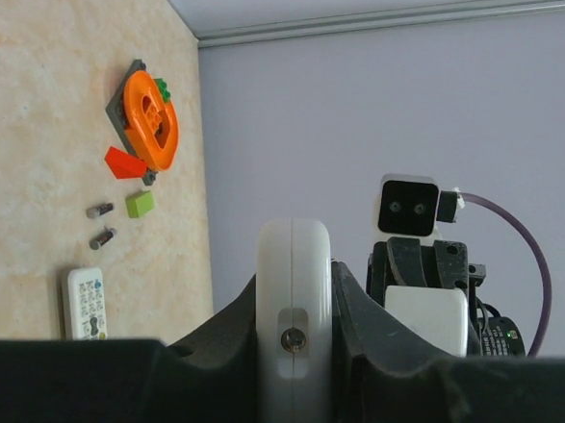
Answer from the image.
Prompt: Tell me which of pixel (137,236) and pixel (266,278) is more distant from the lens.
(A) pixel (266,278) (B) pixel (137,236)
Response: (B) pixel (137,236)

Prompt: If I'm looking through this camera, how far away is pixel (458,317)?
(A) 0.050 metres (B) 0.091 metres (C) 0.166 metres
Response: (C) 0.166 metres

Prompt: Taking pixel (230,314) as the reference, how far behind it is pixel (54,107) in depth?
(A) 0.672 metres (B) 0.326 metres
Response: (B) 0.326 metres

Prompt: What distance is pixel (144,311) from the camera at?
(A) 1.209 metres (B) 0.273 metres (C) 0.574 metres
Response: (C) 0.574 metres

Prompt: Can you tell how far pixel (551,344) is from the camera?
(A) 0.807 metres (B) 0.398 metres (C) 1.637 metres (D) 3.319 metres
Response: (A) 0.807 metres

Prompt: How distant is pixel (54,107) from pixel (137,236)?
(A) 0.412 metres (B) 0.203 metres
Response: (B) 0.203 metres

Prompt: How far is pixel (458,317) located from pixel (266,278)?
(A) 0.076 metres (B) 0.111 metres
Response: (B) 0.111 metres

